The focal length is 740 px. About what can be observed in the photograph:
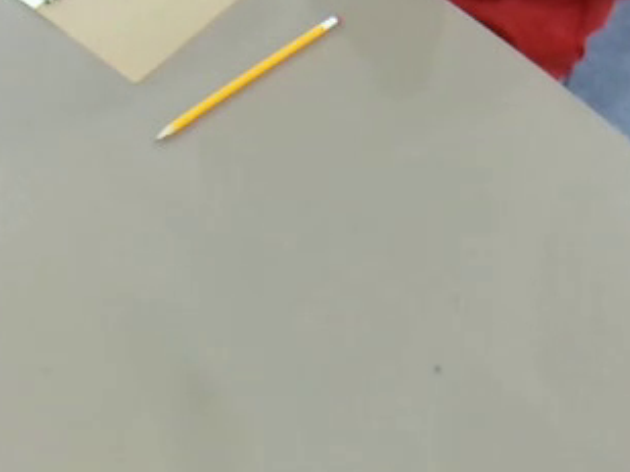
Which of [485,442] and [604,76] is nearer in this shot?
[485,442]

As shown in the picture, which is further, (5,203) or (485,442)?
(5,203)

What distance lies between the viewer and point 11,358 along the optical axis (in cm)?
49.2

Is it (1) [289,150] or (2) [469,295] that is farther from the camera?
(1) [289,150]

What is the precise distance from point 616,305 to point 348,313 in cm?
19.6

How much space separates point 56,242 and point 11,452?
0.157 m

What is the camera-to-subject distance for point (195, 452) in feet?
1.528

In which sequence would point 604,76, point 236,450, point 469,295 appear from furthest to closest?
point 604,76
point 469,295
point 236,450

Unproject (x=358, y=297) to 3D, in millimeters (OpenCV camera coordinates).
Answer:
(30, 42, 510)

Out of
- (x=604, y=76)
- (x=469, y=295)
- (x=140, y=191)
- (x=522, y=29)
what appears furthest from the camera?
(x=604, y=76)

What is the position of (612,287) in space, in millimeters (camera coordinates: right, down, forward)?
(218, 33, 514)

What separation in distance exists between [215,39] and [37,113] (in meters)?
0.157

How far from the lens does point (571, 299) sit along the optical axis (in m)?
0.510

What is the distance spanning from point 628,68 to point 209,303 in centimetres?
151.6

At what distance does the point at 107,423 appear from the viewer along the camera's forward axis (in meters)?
0.473

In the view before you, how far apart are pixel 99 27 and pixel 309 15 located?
0.589 ft

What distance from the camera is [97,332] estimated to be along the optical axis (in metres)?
0.500

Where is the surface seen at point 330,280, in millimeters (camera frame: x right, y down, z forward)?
(11, 31, 515)

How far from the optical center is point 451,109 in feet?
1.882

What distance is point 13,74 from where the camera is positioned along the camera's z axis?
592mm

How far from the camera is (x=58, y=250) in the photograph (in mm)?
526

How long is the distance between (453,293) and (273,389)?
142 millimetres

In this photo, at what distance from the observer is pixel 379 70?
1.929ft
